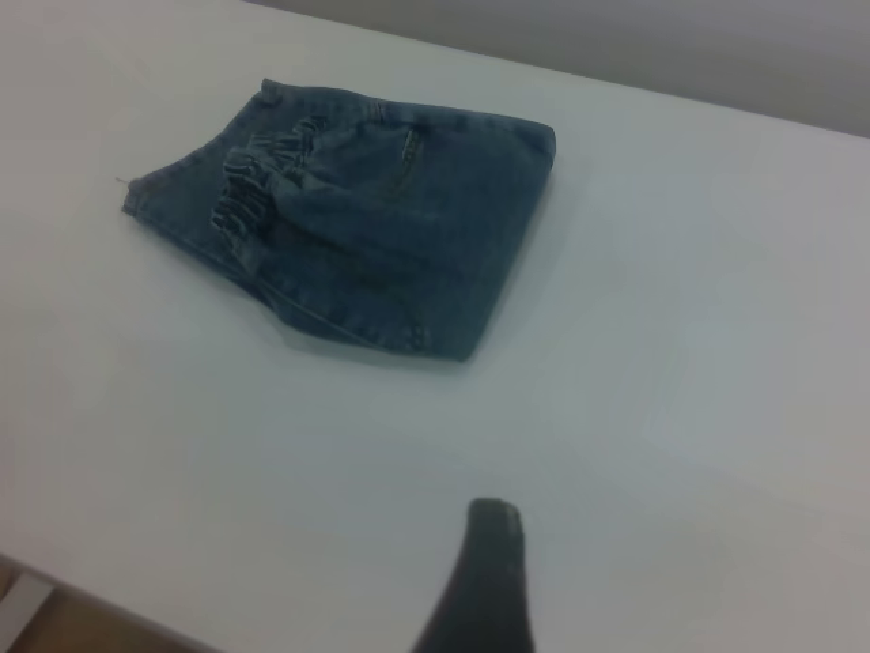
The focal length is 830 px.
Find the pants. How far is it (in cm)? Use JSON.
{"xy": [394, 230], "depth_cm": 58.1}
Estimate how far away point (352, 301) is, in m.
0.558
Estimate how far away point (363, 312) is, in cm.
55.3
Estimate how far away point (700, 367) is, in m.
0.529
